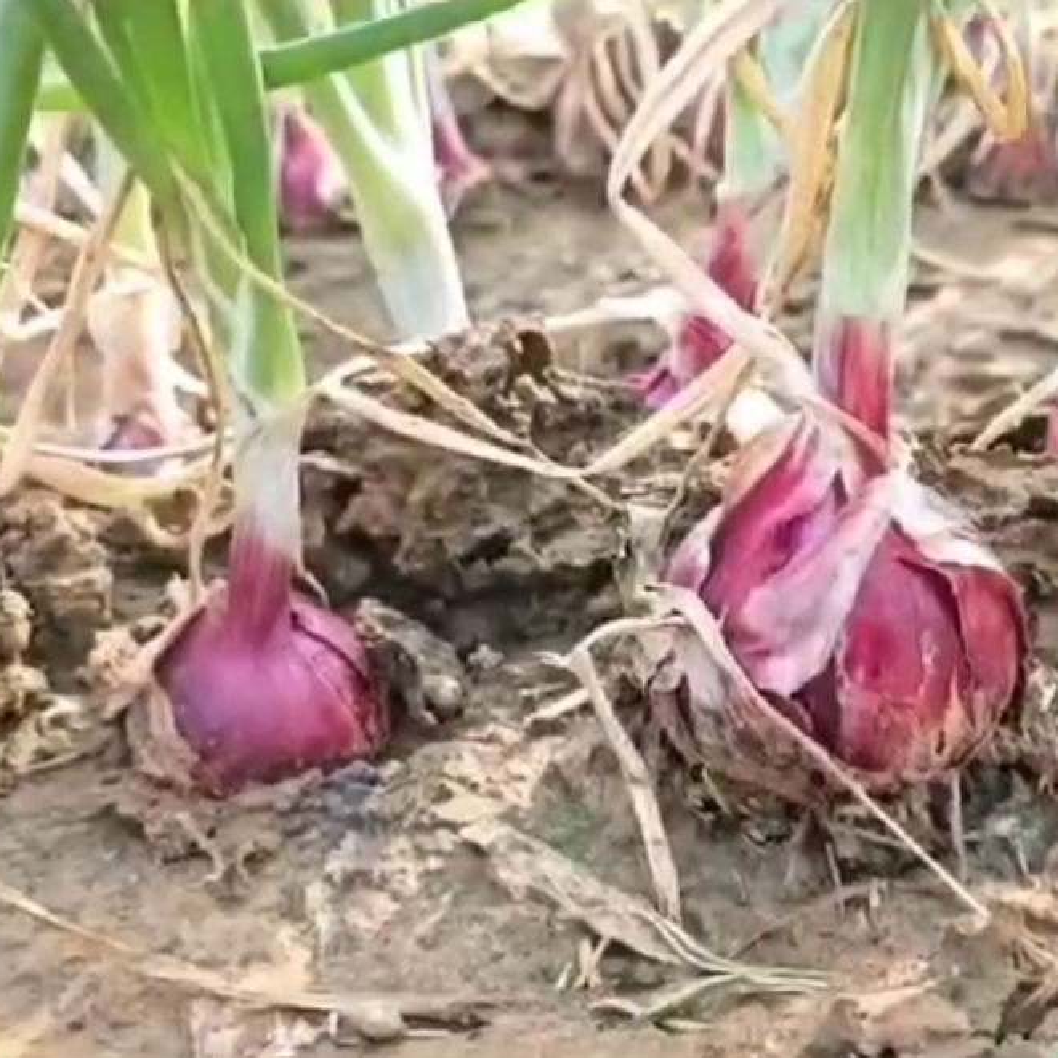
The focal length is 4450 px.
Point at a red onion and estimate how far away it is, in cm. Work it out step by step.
Location: (840, 622)
Opposite edges: (717, 510), (978, 746)
Span in the image = √((978 − 717)² + (746 − 510)²) = 352 px
Physical span ≈ 6.7 cm
Distance = focal length × physical span ÷ span in the image = 4450 × 6.7 ÷ 352 = 84.7 cm
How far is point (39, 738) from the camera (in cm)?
91.8
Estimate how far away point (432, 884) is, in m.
0.869
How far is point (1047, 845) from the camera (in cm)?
87.4
